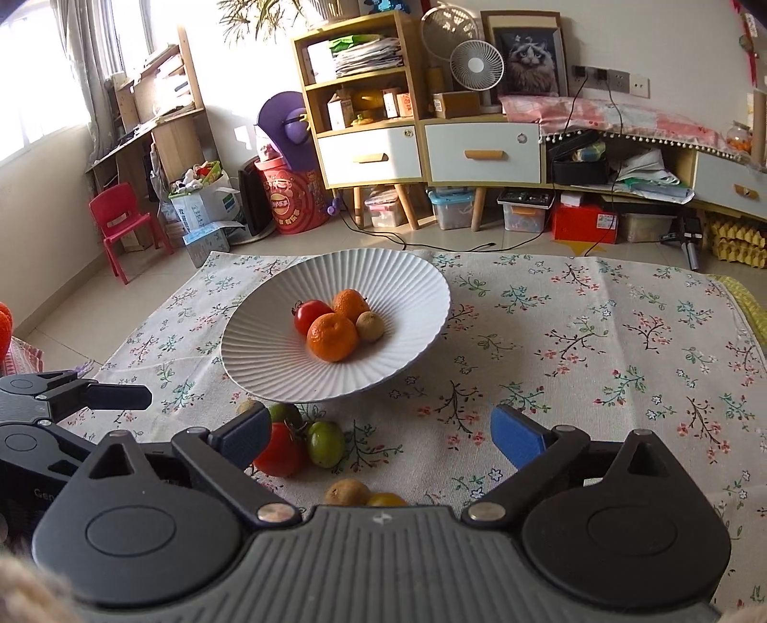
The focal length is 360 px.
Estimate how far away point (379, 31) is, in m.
0.89
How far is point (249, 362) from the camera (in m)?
0.30
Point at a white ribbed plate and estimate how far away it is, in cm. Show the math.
Pixel: (270, 360)
Edge pixels: (222, 353), (450, 296)
Apparent size = √((450 - 222)² + (353 - 296)²) = 235 px
Physical size ≈ 20.6 cm
Distance from the camera = focal length × physical size / apparent size = 360 × 20.6 / 235 = 31.6 cm
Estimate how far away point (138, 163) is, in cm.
163.5
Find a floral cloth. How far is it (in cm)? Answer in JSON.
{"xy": [605, 347], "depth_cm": 26.5}
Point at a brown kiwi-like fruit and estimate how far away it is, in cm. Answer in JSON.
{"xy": [347, 491], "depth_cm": 19.7}
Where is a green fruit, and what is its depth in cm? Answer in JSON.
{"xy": [326, 444], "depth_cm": 23.0}
